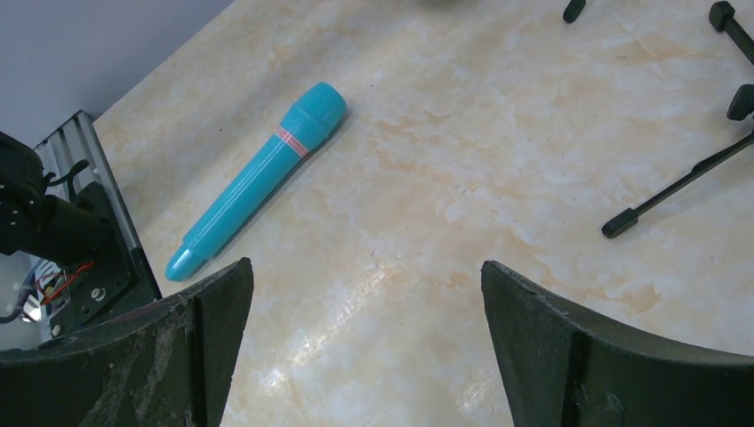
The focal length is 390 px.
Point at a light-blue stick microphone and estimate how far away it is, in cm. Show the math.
Pixel: (312, 117)
Edge pixels: (178, 280), (335, 90)
Size in pixels = sqrt((335 - 178)**2 + (280 - 90)**2) = 246 px
Actual size ~ 23.1 cm
Depth = focal length * actual size / size in pixels = 390 * 23.1 / 246 = 36.6 cm
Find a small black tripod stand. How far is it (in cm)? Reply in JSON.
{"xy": [724, 22], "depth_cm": 28.9}
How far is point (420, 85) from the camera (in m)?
0.380
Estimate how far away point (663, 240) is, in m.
0.242
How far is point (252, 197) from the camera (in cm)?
36.0
